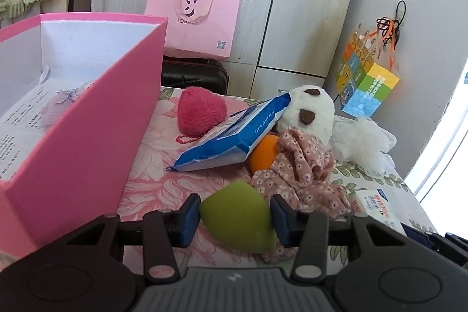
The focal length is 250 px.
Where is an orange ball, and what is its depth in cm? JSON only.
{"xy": [264, 154], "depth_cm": 22.0}
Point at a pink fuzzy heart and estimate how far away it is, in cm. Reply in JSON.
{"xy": [200, 110], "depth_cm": 26.7}
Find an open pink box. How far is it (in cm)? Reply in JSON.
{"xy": [80, 149], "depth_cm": 9.9}
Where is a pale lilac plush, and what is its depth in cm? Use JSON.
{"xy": [60, 105], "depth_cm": 21.2}
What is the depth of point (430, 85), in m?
0.50
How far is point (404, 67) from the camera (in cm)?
60.4
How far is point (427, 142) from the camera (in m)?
0.51
